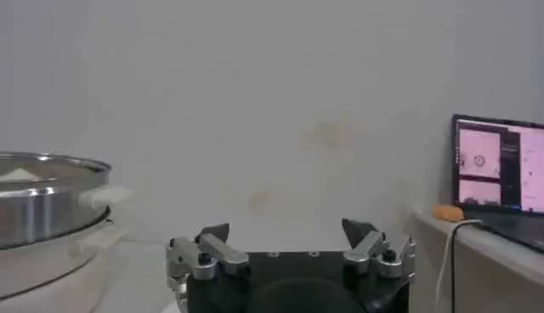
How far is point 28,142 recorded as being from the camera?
0.50 metres

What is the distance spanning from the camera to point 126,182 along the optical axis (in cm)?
52.3

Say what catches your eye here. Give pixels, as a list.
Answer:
- lit monitor (501, 167)
- steamer (42, 196)

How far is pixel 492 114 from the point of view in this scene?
62.3 centimetres
